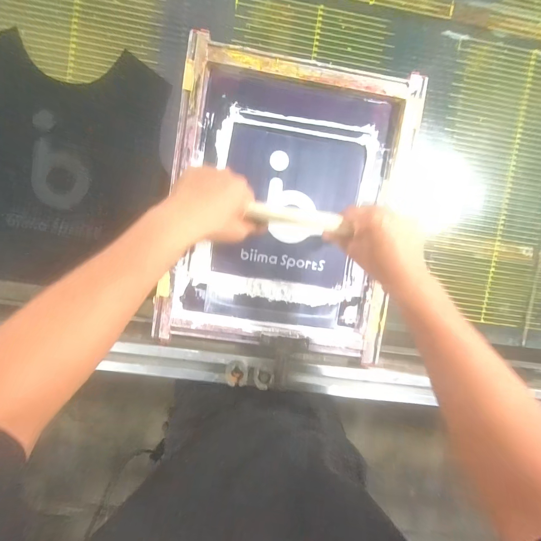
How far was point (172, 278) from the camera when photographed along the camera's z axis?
0.50 metres

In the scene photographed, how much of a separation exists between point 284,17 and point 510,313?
0.69 metres

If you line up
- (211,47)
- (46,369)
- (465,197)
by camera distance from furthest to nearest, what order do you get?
(465,197)
(211,47)
(46,369)

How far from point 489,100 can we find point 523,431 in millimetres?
576

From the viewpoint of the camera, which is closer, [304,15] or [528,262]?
[304,15]

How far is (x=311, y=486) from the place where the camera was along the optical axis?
1.043ft

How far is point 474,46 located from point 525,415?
2.018 feet

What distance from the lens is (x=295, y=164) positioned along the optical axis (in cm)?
52.3

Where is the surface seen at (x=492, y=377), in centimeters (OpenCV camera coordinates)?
(20.9, 10.1, 28.1)

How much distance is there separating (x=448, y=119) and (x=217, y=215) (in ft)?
1.58

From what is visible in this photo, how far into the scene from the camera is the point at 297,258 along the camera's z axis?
0.54 m

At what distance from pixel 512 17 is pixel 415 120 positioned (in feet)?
0.92

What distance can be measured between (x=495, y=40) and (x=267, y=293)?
0.62 m

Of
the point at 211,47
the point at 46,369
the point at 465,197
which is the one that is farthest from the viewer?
the point at 465,197

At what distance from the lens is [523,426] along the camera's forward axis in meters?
0.26

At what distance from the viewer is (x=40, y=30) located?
0.49 metres

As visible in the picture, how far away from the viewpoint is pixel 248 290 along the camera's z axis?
0.54 m

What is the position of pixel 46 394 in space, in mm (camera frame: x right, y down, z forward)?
(-180, 100, 240)

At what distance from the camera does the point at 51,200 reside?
510mm

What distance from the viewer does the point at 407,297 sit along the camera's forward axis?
33.1 centimetres

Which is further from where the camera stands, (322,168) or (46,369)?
(322,168)

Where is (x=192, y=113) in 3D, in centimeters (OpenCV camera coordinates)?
(-12.6, -25.4, 48.2)

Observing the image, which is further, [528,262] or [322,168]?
[528,262]
